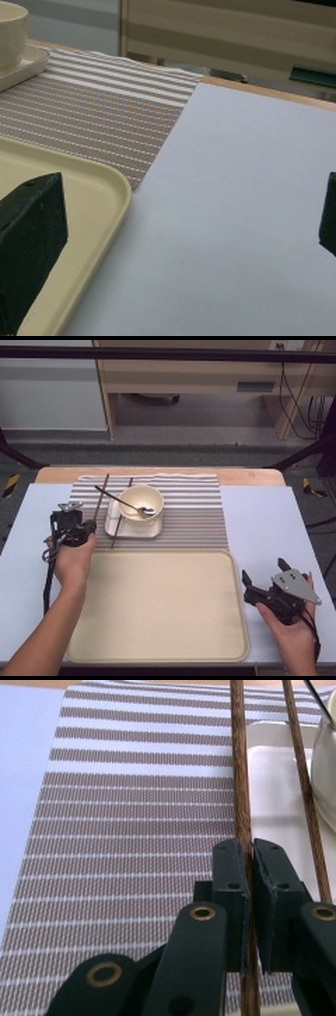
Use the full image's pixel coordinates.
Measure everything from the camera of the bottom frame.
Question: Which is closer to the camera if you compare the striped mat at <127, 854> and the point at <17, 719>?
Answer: The striped mat at <127, 854>

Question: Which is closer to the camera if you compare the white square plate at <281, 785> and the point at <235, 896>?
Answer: The point at <235, 896>

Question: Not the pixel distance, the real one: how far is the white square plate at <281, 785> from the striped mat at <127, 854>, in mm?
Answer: 118 millimetres

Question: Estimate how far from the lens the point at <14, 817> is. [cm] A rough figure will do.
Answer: 19 centimetres

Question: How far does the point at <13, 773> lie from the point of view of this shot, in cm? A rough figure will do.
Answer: 21 centimetres

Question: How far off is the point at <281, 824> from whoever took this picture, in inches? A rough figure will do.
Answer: 7 inches

